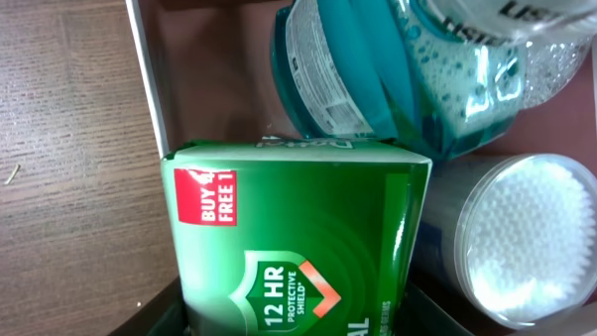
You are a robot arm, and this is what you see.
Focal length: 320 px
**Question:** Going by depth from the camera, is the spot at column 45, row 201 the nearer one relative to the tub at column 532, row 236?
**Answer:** no

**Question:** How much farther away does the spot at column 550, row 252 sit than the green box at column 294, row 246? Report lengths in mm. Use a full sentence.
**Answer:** The range offset of the spot at column 550, row 252 beyond the green box at column 294, row 246 is 84 millimeters.

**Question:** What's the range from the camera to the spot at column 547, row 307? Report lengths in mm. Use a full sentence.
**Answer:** The spot at column 547, row 307 appears at a camera distance of 151 millimeters.

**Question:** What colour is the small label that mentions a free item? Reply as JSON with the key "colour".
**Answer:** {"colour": "red"}

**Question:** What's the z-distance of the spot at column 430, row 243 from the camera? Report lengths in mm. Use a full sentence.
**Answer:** From the viewpoint of this photo, the spot at column 430, row 243 is 151 millimeters away.

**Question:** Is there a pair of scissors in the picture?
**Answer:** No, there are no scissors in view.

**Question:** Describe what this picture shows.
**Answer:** A green packet is seen close up above an open box on a wooden surface, with bottles and a round clear-lidded container inside the box.

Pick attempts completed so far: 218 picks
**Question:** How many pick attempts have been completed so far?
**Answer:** 218 picks

